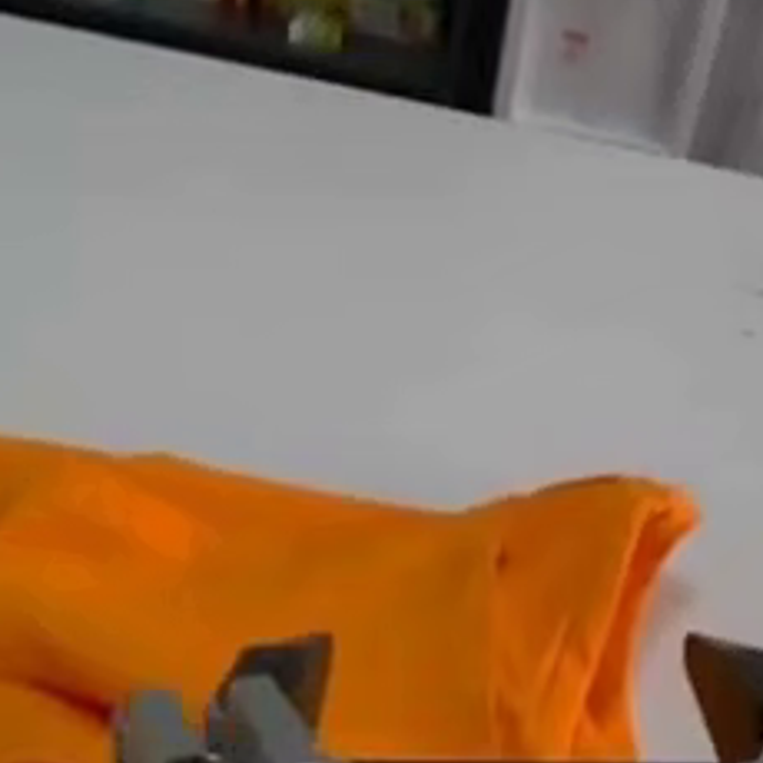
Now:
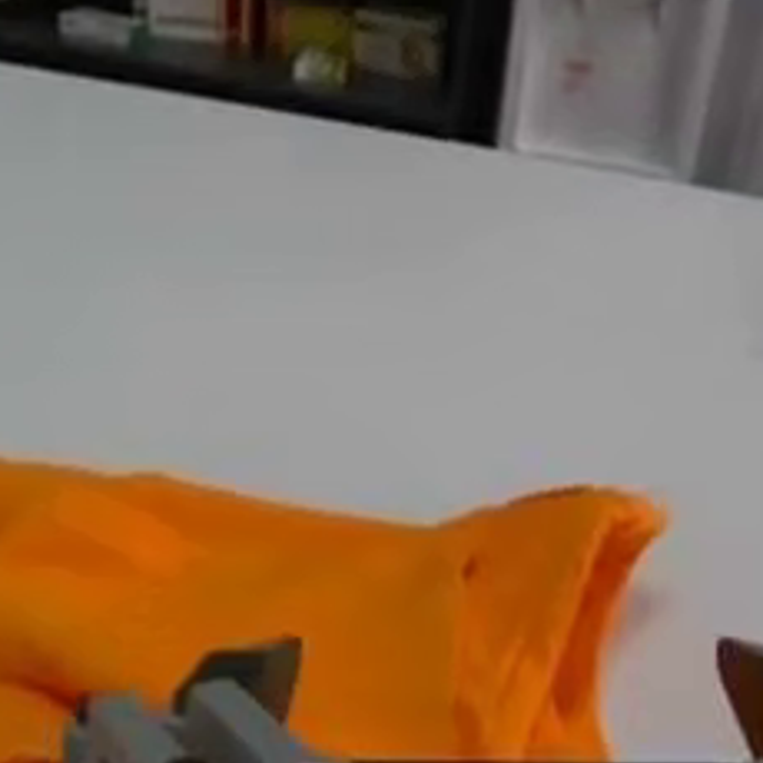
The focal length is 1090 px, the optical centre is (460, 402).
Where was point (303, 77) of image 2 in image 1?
[298, 40]
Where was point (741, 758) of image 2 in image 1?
[713, 756]
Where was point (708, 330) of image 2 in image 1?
[689, 308]
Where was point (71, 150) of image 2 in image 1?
[39, 100]
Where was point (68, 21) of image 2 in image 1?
out of view
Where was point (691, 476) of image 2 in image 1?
[663, 459]
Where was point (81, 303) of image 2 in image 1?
[37, 258]
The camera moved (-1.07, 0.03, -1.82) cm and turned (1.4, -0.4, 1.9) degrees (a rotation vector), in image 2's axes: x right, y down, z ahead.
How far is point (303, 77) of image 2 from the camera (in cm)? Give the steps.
Same point in image 1: (298, 40)
Lens distortion: small
With the camera's turn undone = (298, 40) rotated by (-1.4, 0.4, -1.9) degrees = (296, 75)
Parallax in x = 296 - 303 = -7 px, too small to triangulate
Estimated depth ≈ 177.4 cm
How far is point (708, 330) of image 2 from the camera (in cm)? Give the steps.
Same point in image 1: (689, 308)
Lens distortion: small
With the camera's turn undone = (689, 308) rotated by (-1.4, 0.4, -1.9) degrees = (694, 327)
Parallax in x = 694 - 708 = -14 px
Pixels from centre = 694 - 460 = 234 px
Depth = (focal length × move right - pixels from centre × move ahead) / parallax = (1090 × (-1.07) - 234 × (-1.82)) / (-14) = (-1166.3 - (-425.88)) / (-14) = -740.42 / (-14) = 52.9 cm
